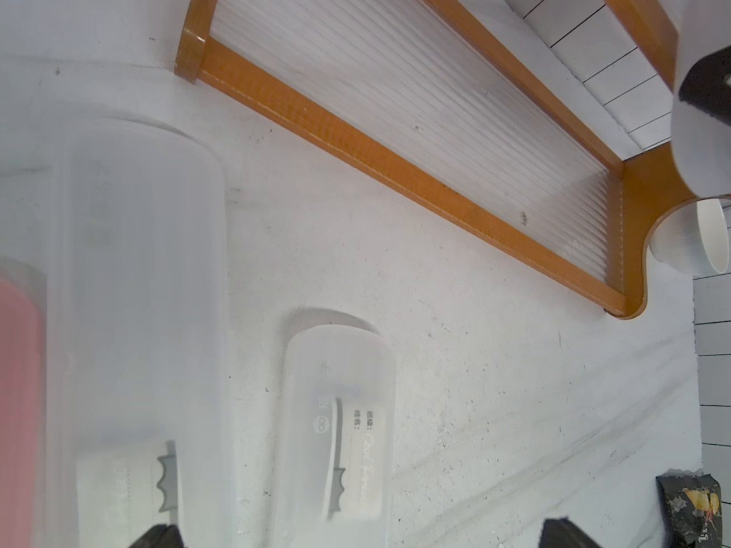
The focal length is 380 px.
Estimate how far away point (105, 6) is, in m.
0.195
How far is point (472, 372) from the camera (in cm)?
31.8
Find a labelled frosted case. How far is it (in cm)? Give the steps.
Position in the image: (333, 457)
Edge pixels: (274, 490), (390, 499)
Size in pixels = √((390 - 274)² + (499 - 490)²) = 116 px
Actual size ≈ 7.5 cm
Depth = focal length × actual size / size in pixels = 380 × 7.5 / 116 = 24.6 cm
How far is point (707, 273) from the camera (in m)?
0.514
